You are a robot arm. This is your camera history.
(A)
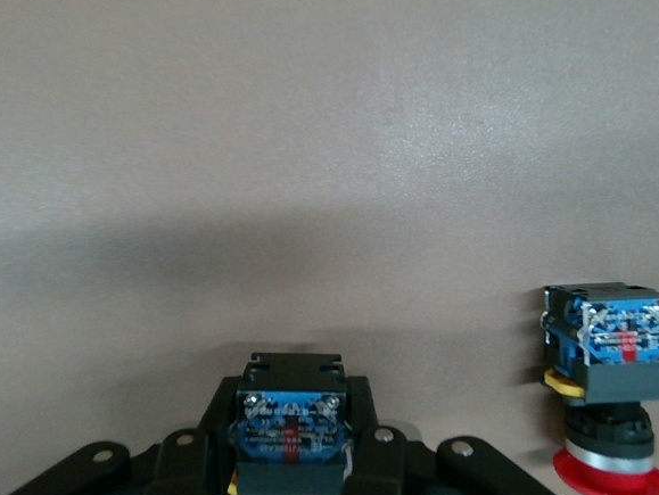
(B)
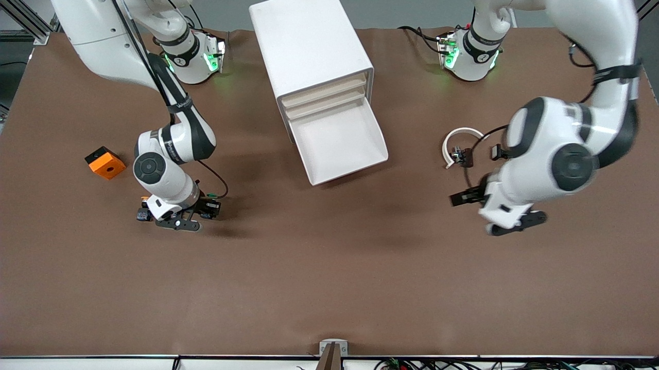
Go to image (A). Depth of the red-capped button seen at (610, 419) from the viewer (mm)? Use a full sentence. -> The red-capped button seen at (610, 419) has a depth from the camera of 163 millimeters.
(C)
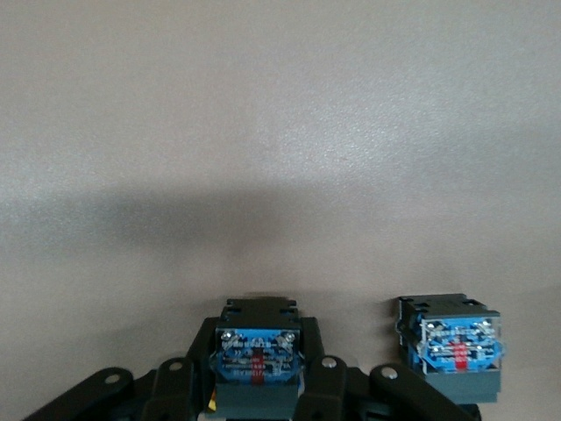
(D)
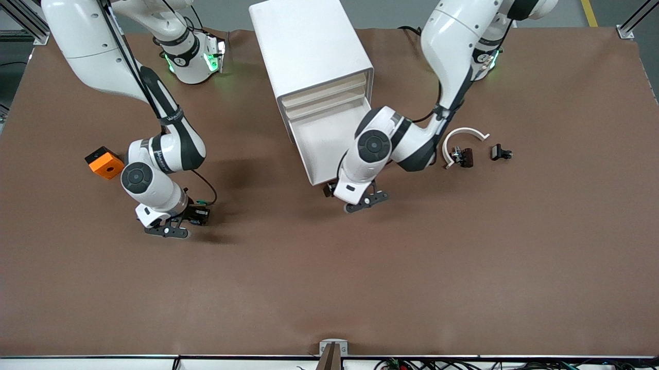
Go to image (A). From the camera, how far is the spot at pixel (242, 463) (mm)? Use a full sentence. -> Measured from the camera, the spot at pixel (242, 463) is 132 millimeters away.
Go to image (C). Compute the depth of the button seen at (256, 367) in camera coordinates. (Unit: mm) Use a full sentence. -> Along the camera's viewing axis, the button seen at (256, 367) is 134 millimeters out.
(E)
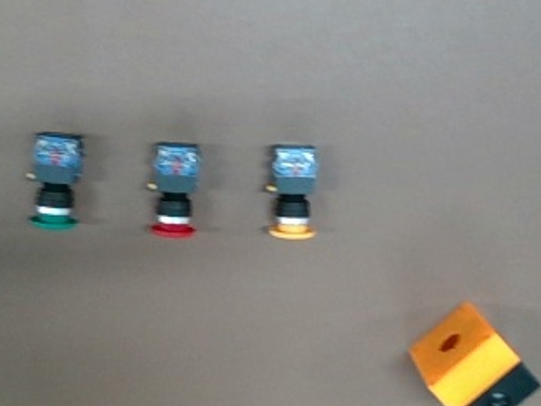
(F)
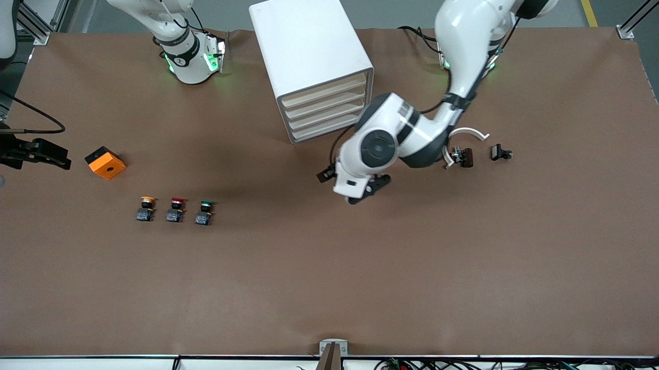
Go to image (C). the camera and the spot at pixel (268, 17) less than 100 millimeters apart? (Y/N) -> N.
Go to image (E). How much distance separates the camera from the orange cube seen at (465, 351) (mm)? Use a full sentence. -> The range from the camera to the orange cube seen at (465, 351) is 555 millimeters.
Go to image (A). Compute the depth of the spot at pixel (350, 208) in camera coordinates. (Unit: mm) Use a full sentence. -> The distance between the lens and the spot at pixel (350, 208) is 177 millimeters.
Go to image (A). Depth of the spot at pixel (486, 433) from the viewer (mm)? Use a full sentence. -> The distance from the camera to the spot at pixel (486, 433) is 188 millimeters.
